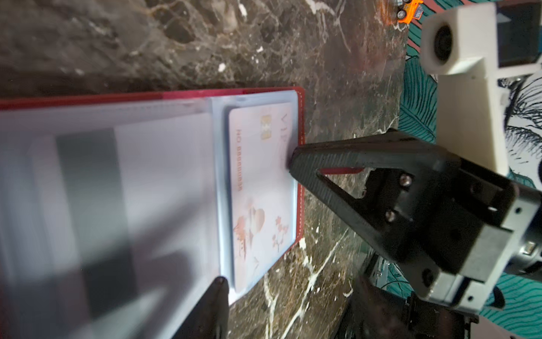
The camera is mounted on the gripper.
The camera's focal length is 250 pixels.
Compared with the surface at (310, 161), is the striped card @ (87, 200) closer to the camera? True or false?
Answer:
True
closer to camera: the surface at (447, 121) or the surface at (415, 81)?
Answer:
The surface at (447, 121)
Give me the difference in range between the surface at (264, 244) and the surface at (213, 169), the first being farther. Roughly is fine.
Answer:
4 centimetres
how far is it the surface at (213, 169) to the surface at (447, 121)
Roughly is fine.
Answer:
15 centimetres
